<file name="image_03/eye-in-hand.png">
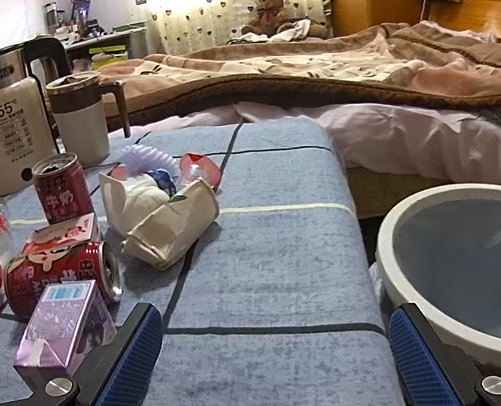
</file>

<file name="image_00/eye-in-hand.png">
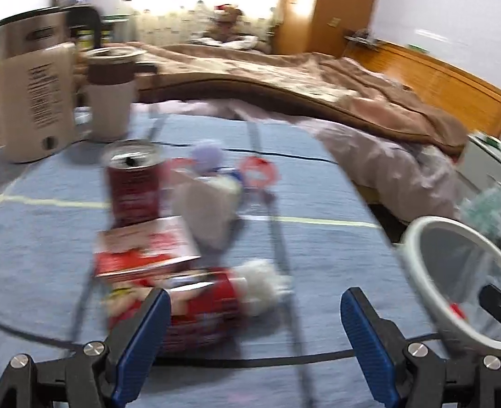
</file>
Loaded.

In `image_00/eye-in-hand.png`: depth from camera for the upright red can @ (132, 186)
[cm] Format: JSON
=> {"result_cm": 19.2}
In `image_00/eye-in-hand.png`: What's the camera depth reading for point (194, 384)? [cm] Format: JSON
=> {"result_cm": 14.7}
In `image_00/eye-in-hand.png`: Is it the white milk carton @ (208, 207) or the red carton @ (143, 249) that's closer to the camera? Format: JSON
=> {"result": "red carton"}
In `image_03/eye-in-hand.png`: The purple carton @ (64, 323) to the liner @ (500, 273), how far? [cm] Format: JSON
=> {"result_cm": 41.1}
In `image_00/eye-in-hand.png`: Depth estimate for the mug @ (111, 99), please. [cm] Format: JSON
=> {"result_cm": 34.8}
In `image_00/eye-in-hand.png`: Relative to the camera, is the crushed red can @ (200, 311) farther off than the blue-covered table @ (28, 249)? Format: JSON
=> {"result": false}
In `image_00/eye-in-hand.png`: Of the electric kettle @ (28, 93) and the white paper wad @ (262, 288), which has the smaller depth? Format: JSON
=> {"result": "white paper wad"}
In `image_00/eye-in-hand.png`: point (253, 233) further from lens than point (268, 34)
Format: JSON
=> {"result": false}
